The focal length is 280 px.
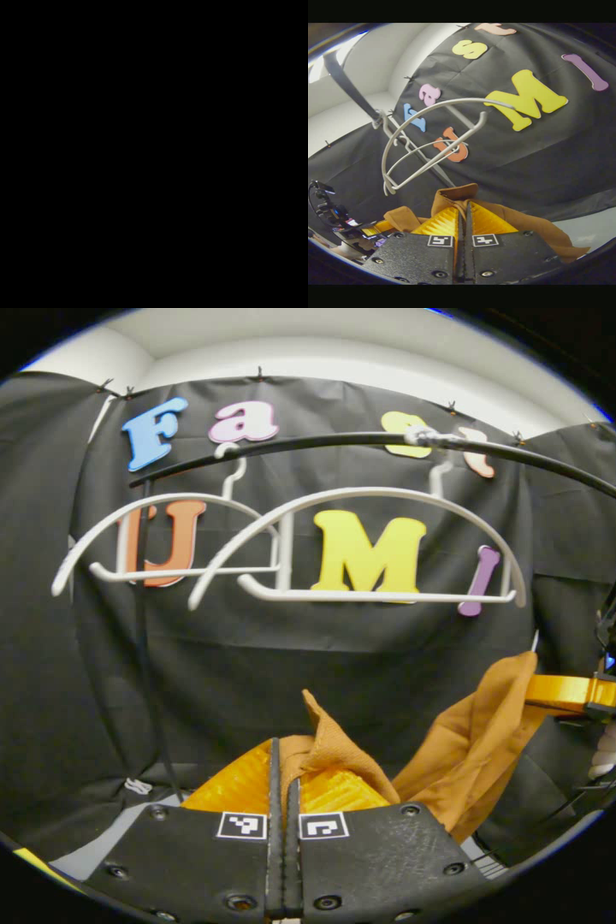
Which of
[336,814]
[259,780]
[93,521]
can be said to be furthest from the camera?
[93,521]

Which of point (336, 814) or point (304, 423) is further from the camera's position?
point (304, 423)

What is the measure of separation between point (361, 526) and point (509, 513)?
1.836 feet

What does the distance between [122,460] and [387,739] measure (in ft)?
4.631

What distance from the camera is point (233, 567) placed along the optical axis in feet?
2.321

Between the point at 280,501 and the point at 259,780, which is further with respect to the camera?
the point at 280,501

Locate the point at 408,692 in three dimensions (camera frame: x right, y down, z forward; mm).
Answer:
(322, 276, 817)

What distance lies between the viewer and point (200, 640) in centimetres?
71.4

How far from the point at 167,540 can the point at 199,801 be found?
76.6cm

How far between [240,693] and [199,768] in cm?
45.7

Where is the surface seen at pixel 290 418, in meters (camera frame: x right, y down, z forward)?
(-0.042, -0.704, 0.647)

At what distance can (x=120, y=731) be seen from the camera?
0.725 metres

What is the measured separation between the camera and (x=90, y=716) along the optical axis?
0.645 meters

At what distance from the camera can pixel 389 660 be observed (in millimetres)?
784

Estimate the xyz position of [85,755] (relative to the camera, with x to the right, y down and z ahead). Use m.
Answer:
(-0.754, 0.541, 0.589)

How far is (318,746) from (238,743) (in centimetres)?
84.5

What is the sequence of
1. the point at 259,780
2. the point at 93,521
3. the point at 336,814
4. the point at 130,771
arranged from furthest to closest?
the point at 130,771, the point at 93,521, the point at 259,780, the point at 336,814

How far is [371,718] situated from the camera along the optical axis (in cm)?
82.3

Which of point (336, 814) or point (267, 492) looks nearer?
point (336, 814)

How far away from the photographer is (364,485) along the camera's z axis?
70.4 cm

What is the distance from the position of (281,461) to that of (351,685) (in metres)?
0.766

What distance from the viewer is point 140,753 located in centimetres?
76.3

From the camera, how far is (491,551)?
28.80 inches
